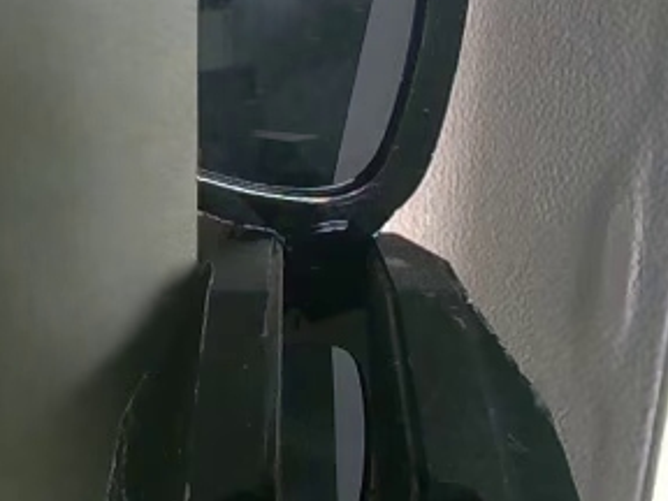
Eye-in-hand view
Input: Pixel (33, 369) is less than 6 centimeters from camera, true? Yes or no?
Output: no
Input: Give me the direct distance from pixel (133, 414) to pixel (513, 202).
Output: 8.3 centimeters
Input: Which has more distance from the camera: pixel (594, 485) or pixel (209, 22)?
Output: pixel (594, 485)
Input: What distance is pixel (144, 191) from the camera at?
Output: 10.0 centimeters
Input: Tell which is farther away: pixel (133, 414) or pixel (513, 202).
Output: pixel (513, 202)
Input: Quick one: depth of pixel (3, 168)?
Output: 10.2 centimeters
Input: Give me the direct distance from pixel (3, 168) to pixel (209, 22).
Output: 3.1 centimeters
